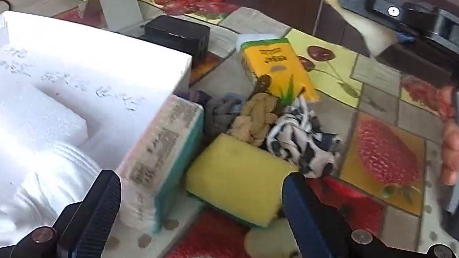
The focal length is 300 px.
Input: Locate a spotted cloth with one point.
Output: 302,137
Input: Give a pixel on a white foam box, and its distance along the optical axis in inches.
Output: 87,58, 11.2 inches
